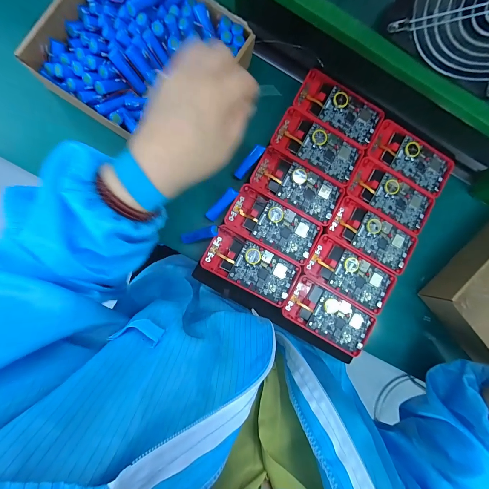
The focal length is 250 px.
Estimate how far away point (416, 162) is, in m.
0.353
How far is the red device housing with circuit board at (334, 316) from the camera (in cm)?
33.6
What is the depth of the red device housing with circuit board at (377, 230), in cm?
34.8
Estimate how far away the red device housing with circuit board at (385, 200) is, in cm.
35.4
